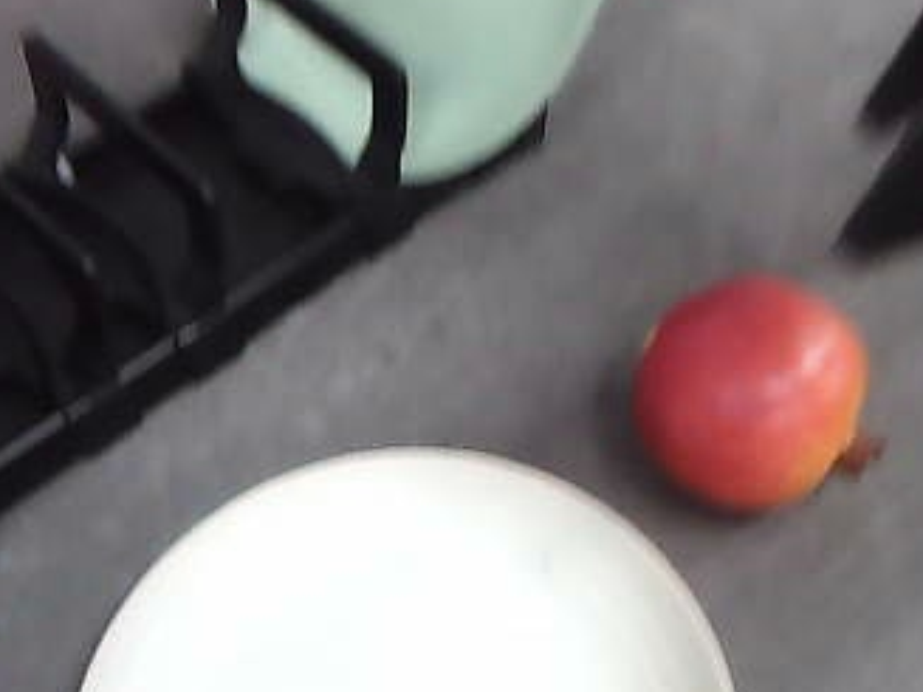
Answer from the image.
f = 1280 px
A grasp on the pomegranate requires a jaw opening of about 0.08 metres.
